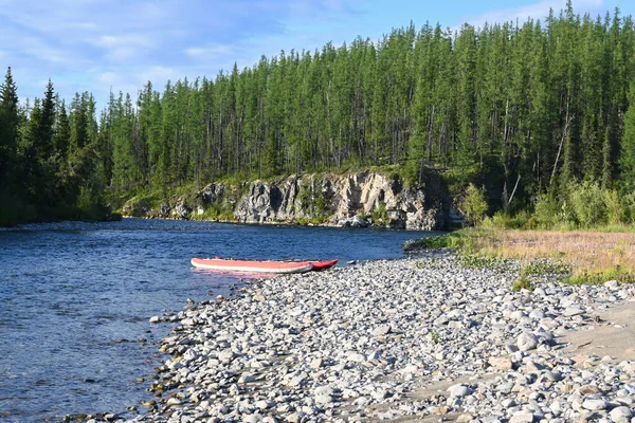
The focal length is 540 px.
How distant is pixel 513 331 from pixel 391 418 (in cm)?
548

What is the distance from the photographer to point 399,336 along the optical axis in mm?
13734

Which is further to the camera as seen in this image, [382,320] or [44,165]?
[44,165]

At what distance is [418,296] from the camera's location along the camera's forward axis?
63.0 feet

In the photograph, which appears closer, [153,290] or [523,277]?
[523,277]

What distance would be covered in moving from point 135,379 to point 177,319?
6315 millimetres

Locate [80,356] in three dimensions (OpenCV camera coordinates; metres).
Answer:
(-6.55, 4.03, 15.08)

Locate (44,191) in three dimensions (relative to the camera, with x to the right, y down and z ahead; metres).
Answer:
(-35.76, -2.57, 71.50)

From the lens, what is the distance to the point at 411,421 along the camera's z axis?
27.5ft

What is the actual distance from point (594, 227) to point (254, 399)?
47.7 m

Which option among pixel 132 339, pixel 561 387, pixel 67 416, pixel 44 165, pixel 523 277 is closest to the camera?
pixel 561 387

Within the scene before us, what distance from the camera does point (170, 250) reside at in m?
46.1

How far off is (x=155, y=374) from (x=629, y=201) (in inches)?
2131

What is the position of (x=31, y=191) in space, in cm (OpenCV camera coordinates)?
(-3622, -248, 6894)

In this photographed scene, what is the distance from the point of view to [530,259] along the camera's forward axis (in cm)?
2845

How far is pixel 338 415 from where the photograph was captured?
30.2 feet

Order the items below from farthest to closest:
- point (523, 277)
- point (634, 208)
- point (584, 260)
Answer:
point (634, 208) > point (584, 260) > point (523, 277)

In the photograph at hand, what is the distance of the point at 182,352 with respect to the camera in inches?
591

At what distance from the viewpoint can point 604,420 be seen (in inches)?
282

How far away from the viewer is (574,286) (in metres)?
18.8

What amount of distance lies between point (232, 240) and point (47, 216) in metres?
28.1

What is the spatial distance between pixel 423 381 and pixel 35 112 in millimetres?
77163

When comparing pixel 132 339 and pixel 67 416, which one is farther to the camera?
pixel 132 339
